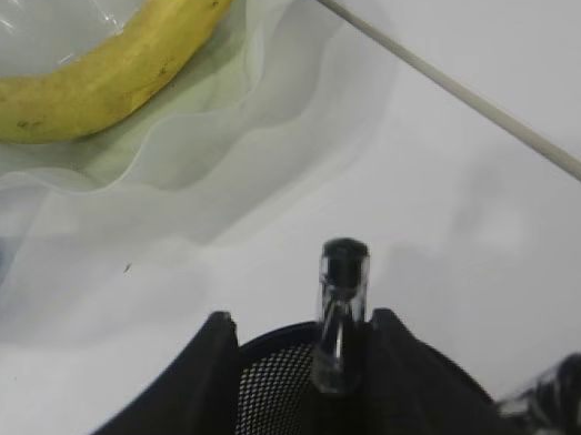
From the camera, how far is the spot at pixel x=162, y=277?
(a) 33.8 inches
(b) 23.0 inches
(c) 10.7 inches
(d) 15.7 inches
c
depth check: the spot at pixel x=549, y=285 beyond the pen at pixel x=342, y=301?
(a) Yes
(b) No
a
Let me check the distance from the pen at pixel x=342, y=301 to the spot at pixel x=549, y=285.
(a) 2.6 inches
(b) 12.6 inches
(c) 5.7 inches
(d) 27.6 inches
c
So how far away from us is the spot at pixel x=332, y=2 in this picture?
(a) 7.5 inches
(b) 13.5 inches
b
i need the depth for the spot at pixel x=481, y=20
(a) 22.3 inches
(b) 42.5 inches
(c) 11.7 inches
c
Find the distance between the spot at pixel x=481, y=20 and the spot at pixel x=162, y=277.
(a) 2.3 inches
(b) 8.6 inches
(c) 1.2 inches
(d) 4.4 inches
b
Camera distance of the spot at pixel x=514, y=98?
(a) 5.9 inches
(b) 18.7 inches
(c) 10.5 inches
c
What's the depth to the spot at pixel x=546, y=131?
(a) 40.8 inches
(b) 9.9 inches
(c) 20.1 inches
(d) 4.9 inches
b
